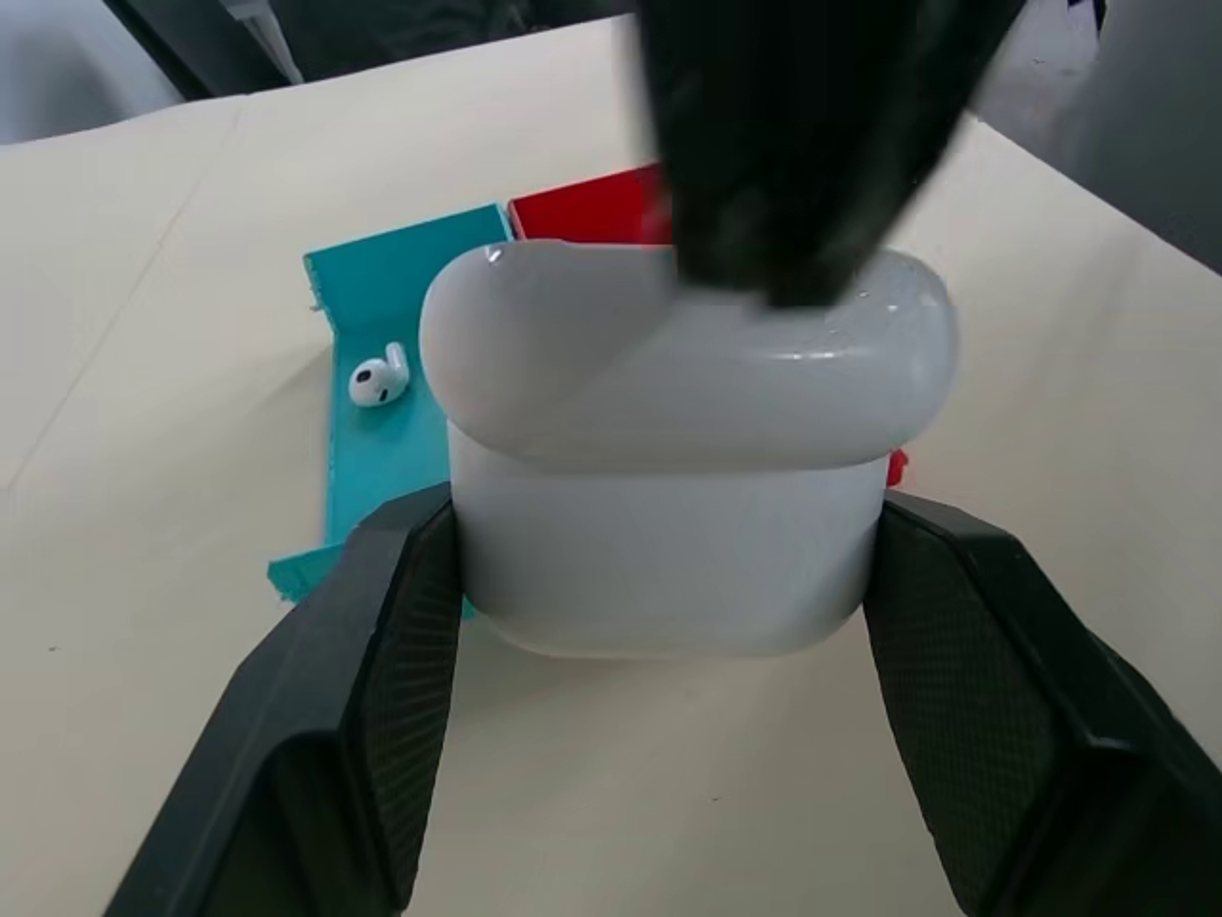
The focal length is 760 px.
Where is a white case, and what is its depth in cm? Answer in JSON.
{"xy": [684, 459], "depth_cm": 7.6}
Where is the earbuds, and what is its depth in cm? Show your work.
Pixel: (380, 377)
Edges: (352, 399), (407, 361)
Apparent size = √((407 − 352)² + (399 − 361)²) = 67 px
Real size ≈ 2.4 cm
Distance from the camera = focal length × real size ÷ apparent size = 760 × 2.4 ÷ 67 = 27.2 cm
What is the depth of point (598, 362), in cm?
7.1
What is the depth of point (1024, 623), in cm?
6.4
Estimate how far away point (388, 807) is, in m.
0.065
